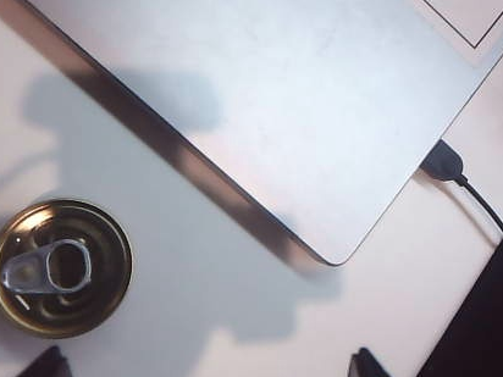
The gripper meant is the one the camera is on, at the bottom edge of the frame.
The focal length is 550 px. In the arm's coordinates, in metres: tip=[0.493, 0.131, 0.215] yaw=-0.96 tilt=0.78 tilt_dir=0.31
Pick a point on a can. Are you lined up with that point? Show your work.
Can: pixel (60, 258)
Where the gripper would land if it went straight down: (145, 296)
Gap right in the picture ≈ -0.036 m
Gap up in the picture ≈ 0.017 m
Picture right, in the arm's axes = (cos(yaw), sin(yaw)) = (cos(-0.96), sin(-0.96)) = (0.574, -0.819)
Picture up, in the arm's axes = (-sin(yaw), cos(yaw)) = (0.819, 0.574)
Move = gap right · picture right + gap up · picture up = -0.036 · (0.574, -0.819) + 0.017 · (0.819, 0.574) = (-0.007, 0.039) m
Target = tip + move = (0.493, 0.131) + (-0.007, 0.039) = (0.486, 0.170) m
Length of the move = √((-0.007)² + 0.039²) = 0.040 m
Lined up (within 0.02 m)? 0.040 ≥ 0.02, so no
